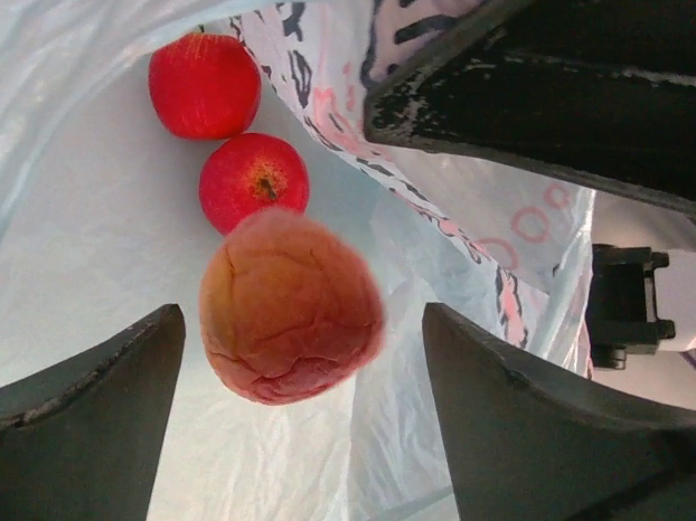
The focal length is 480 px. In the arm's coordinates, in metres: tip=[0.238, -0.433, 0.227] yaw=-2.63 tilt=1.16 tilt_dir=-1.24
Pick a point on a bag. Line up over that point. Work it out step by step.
Bag: pixel (99, 252)
Where the gripper would land: (303, 314)
Error right in the picture ≈ -0.065 m
Error up in the picture ≈ 0.066 m
Picture right, in the arm's axes = (cos(yaw), sin(yaw)) = (cos(-2.63), sin(-2.63)) = (-0.872, -0.490)
Picture up, in the arm's axes = (-sin(yaw), cos(yaw)) = (0.490, -0.872)
Move = error right · picture right + error up · picture up = -0.065 · (-0.872, -0.490) + 0.066 · (0.490, -0.872) = (0.089, -0.026) m
New position = tip + move = (0.238, -0.433) + (0.089, -0.026) = (0.327, -0.459) m
Distance to move = √(0.089² + (-0.026)²) = 0.093 m
Lined up to begin with (within 0.02 m)? 0.093 ≥ 0.02, so no
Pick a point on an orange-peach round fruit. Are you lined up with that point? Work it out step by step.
Orange-peach round fruit: pixel (290, 297)
Where the gripper would land: (303, 314)
Error right in the picture ≈ -0.010 m
Error up in the picture ≈ 0.003 m
Picture right, in the arm's axes = (cos(yaw), sin(yaw)) = (cos(-2.63), sin(-2.63)) = (-0.872, -0.490)
Picture up, in the arm's axes = (-sin(yaw), cos(yaw)) = (0.490, -0.872)
Move = error right · picture right + error up · picture up = -0.010 · (-0.872, -0.490) + 0.003 · (0.490, -0.872) = (0.010, 0.002) m
New position = tip + move = (0.238, -0.433) + (0.010, 0.002) = (0.248, -0.431) m
Distance to move = √(0.010² + 0.002²) = 0.010 m
Lined up (within 0.02 m)? 0.010 < 0.02, so yes
